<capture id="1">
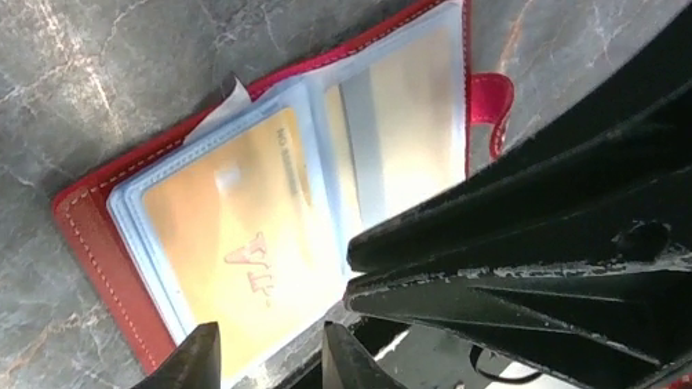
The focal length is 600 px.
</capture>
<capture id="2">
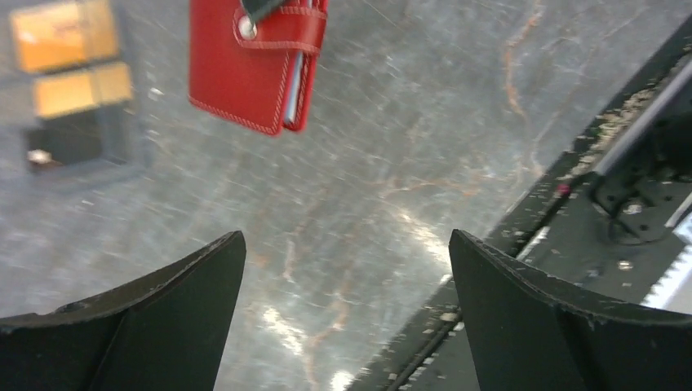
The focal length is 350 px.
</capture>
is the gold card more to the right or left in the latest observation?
Left
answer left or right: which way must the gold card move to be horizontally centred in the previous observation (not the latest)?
Right
